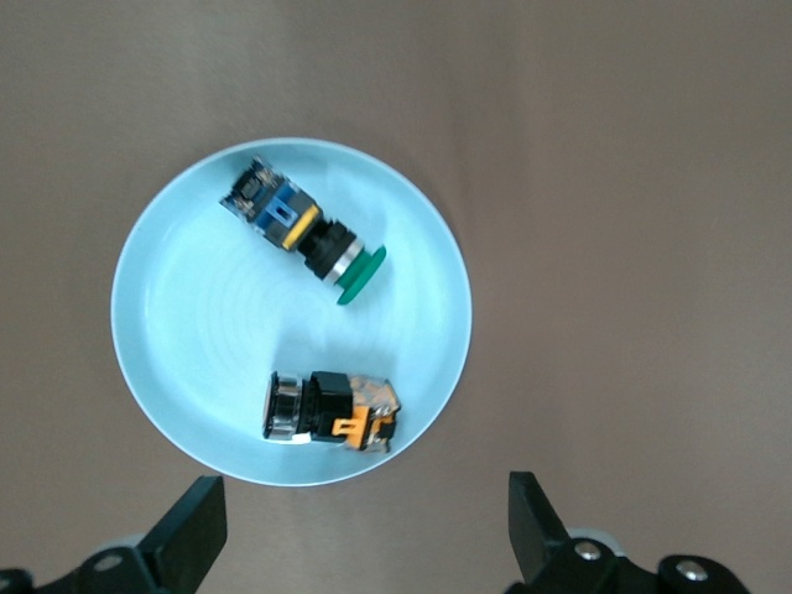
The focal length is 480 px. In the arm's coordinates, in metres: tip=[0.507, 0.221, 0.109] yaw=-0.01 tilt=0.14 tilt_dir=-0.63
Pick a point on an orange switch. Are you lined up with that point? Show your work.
Orange switch: pixel (332, 412)
Spot straight below the gripper: (360, 394)
Gap right in the image ≈ -0.015 m
Gap up in the image ≈ -0.005 m
Image right, in the arm's axes = (cos(yaw), sin(yaw)) = (cos(-0.01), sin(-0.01)) = (1.000, -0.010)
Image up, in the arm's axes = (-sin(yaw), cos(yaw)) = (0.010, 1.000)
Move = gap right × image right + gap up × image up = -0.015 × (1.000, -0.010) + (-0.005) × (0.010, 1.000) = (-0.015, -0.005) m
Target = tip + move = (0.507, 0.221) + (-0.015, -0.005) = (0.492, 0.216) m
Distance to move = √((-0.015)² + (-0.005)²) = 0.016 m
Lined up (within 0.02 m)? 0.016 < 0.02, so yes
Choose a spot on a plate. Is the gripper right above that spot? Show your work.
Plate: pixel (186, 309)
Spot straight below the gripper: (360, 394)
Gap right in the image ≈ -0.091 m
Gap up in the image ≈ 0.043 m
Image right, in the arm's axes = (cos(yaw), sin(yaw)) = (cos(-0.01), sin(-0.01)) = (1.000, -0.010)
Image up, in the arm's axes = (-sin(yaw), cos(yaw)) = (0.010, 1.000)
Move = gap right × image right + gap up × image up = -0.091 × (1.000, -0.010) + 0.043 × (0.010, 1.000) = (-0.091, 0.044) m
Target = tip + move = (0.507, 0.221) + (-0.091, 0.044) = (0.416, 0.265) m
Distance to move = √((-0.091)² + 0.044²) = 0.101 m
Lined up (within 0.02 m)? 0.101 ≥ 0.02, so no
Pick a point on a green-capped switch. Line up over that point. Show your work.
Green-capped switch: pixel (303, 233)
Spot straight below the gripper: (360, 394)
Gap right in the image ≈ -0.024 m
Gap up in the image ≈ 0.084 m
Image right, in the arm's axes = (cos(yaw), sin(yaw)) = (cos(-0.01), sin(-0.01)) = (1.000, -0.010)
Image up, in the arm's axes = (-sin(yaw), cos(yaw)) = (0.010, 1.000)
Move = gap right × image right + gap up × image up = -0.024 × (1.000, -0.010) + 0.084 × (0.010, 1.000) = (-0.023, 0.084) m
Target = tip + move = (0.507, 0.221) + (-0.023, 0.084) = (0.484, 0.305) m
Distance to move = √((-0.023)² + 0.084²) = 0.087 m
Lined up before the move (within 0.02 m)? 0.087 ≥ 0.02, so no
